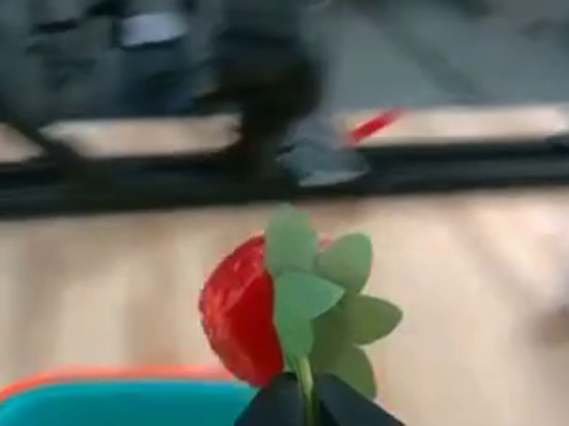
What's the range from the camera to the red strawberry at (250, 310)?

I'd say 12.8 centimetres.

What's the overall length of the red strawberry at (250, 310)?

Around 2.8 centimetres, longest side.

